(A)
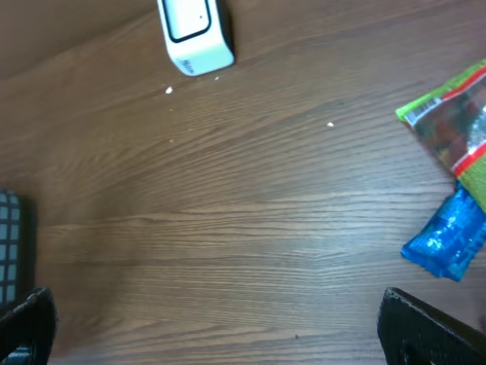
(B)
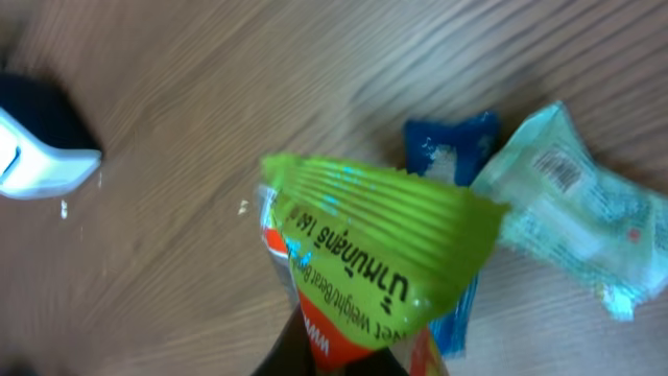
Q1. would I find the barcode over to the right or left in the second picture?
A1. right

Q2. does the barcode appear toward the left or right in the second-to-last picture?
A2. right

